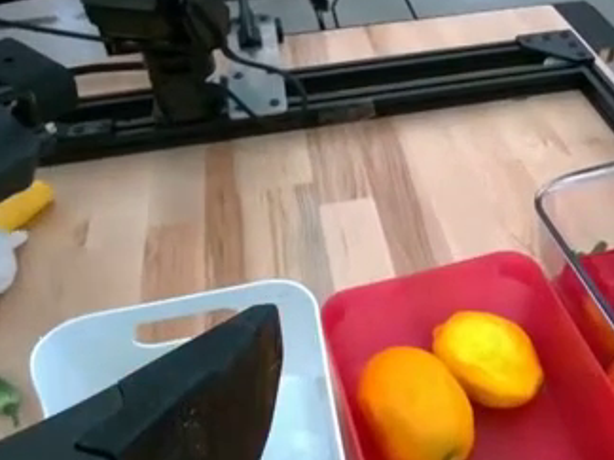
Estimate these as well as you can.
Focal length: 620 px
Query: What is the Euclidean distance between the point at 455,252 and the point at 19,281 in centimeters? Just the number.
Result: 30.8
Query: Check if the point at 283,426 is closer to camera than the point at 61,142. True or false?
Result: True.
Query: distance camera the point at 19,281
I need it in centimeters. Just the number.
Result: 47.0
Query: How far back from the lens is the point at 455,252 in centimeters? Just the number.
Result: 43.4
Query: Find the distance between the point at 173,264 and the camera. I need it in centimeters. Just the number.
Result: 46.3
